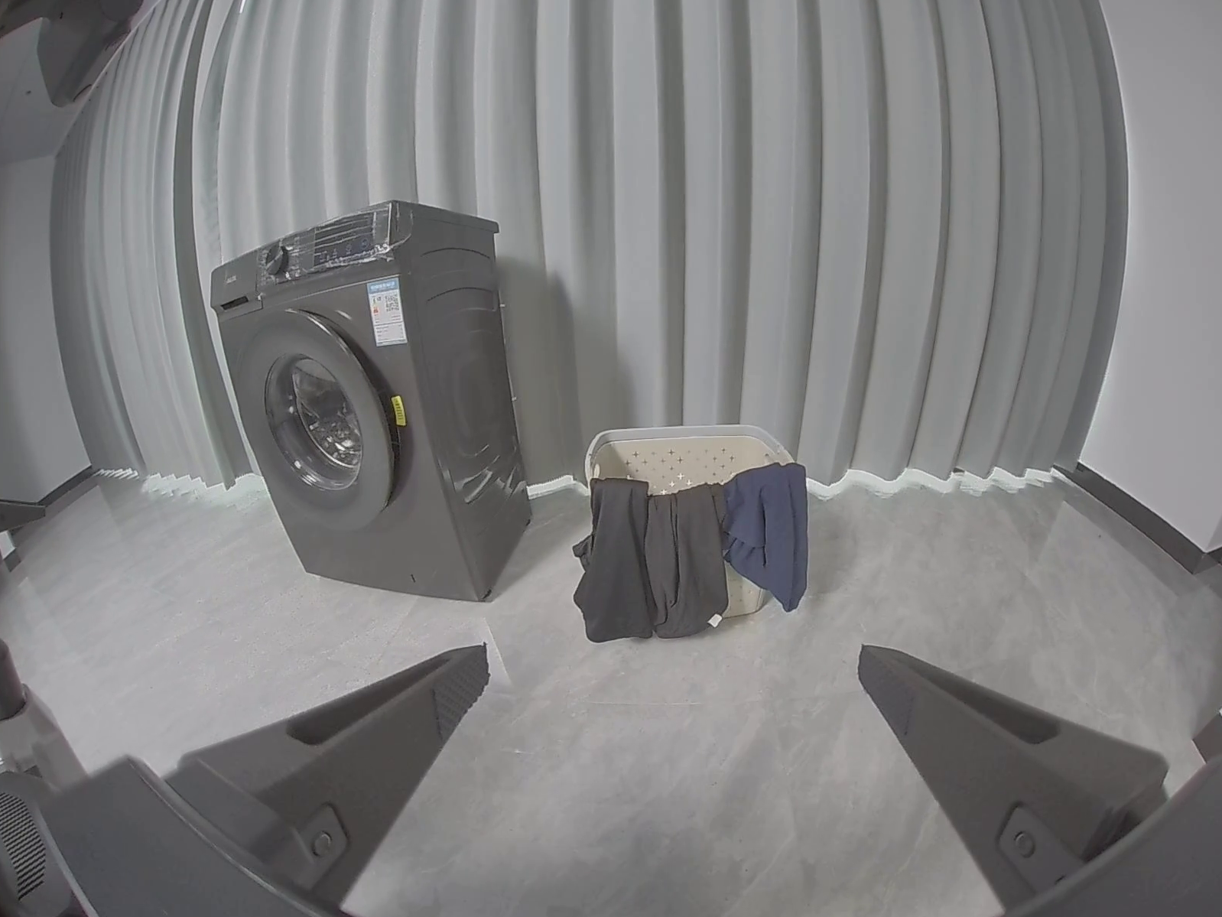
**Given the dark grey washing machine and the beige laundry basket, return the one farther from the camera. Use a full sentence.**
Between the dark grey washing machine and the beige laundry basket, the object deeper in the scene is the beige laundry basket.

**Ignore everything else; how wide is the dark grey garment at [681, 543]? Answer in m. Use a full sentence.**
The true width of the dark grey garment at [681, 543] is 0.131 m.

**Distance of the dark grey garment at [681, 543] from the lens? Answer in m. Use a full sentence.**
From the lens, the dark grey garment at [681, 543] is about 0.645 m away.

